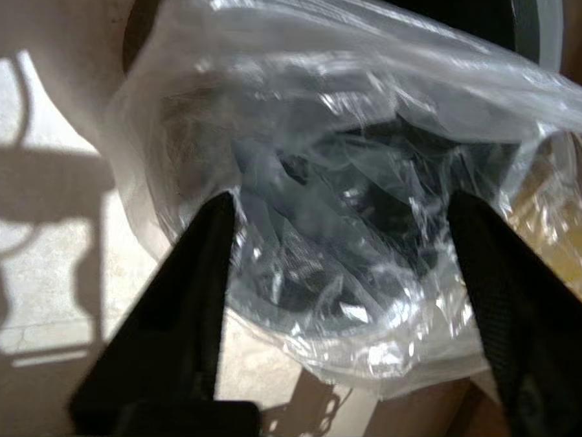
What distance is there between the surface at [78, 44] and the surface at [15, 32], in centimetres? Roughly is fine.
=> That's roughly 5 cm.
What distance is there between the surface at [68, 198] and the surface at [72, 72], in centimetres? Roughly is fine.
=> That's roughly 13 cm.
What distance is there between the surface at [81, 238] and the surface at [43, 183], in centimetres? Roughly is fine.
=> That's roughly 7 cm.
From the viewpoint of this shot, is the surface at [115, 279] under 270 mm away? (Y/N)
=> N
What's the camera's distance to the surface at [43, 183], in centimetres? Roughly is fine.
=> The surface at [43, 183] sits about 42 cm away.
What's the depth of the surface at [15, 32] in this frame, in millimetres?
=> 362 mm, roughly.
